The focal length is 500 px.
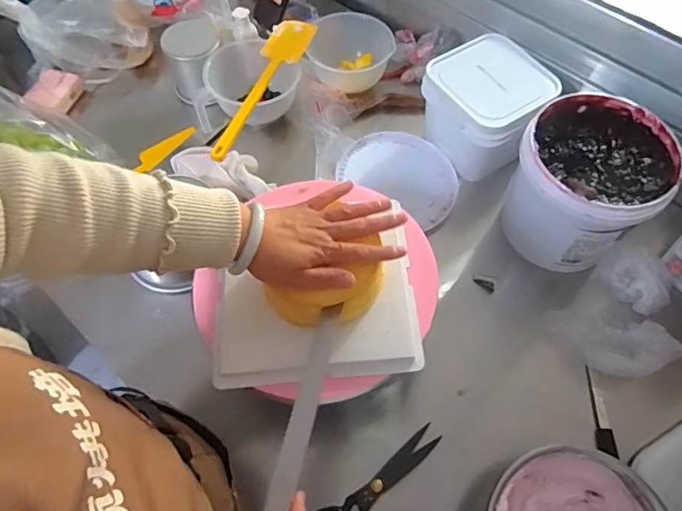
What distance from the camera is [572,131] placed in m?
0.68

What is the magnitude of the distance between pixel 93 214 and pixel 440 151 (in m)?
0.59

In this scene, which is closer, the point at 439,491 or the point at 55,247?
the point at 55,247

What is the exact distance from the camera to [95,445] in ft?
0.98

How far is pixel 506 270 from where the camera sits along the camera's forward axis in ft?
2.83

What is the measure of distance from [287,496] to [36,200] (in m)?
0.31

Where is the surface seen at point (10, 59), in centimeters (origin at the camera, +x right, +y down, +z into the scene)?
(-111.5, -66.5, 175.7)

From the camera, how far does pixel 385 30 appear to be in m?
0.89

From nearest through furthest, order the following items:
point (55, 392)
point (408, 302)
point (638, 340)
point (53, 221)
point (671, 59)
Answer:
point (55, 392), point (53, 221), point (408, 302), point (638, 340), point (671, 59)

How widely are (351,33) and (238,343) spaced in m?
0.62

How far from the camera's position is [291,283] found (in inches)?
20.07

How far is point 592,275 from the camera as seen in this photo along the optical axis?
2.500 feet

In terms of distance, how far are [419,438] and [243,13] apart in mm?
725

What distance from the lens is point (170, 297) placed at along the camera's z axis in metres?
0.73

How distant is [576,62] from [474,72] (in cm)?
20.3

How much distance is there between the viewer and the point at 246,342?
1.869 ft

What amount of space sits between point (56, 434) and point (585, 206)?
57.6 cm

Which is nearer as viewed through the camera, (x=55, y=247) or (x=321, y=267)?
(x=55, y=247)

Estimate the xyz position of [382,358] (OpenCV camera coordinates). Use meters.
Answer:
(0.046, 0.113, 0.547)

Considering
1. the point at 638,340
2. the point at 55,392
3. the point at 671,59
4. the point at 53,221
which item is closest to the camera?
the point at 55,392

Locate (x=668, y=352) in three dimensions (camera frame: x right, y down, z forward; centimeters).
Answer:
(43.7, 12.9, 64.5)

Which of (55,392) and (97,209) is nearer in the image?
(55,392)

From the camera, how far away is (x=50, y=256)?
0.41 metres
